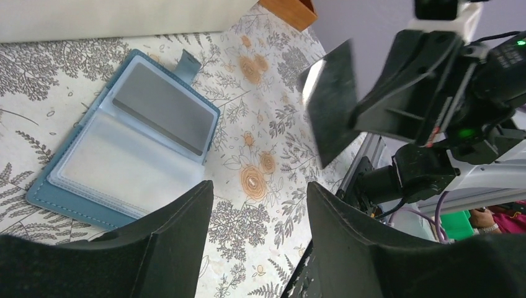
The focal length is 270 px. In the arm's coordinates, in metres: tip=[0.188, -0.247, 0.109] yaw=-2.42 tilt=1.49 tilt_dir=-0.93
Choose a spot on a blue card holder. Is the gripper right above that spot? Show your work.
Blue card holder: pixel (57, 198)
Where the gripper would land: (166, 226)
Offset right in the picture ≈ -0.076 m
Offset up in the picture ≈ -0.002 m
Picture right, in the arm's axes = (cos(yaw), sin(yaw)) = (cos(-2.42), sin(-2.42)) = (-0.751, -0.661)
Picture up, in the arm's axes = (-sin(yaw), cos(yaw)) = (0.661, -0.751)
Move = offset right × picture right + offset up × picture up = -0.076 × (-0.751, -0.661) + (-0.002) × (0.661, -0.751) = (0.056, 0.052) m
Goal = tip + move = (0.188, -0.247) + (0.056, 0.052) = (0.244, -0.195) m
Distance to move = √(0.056² + 0.052²) = 0.076 m
Lined up (within 0.02 m)? 0.076 ≥ 0.02, so no
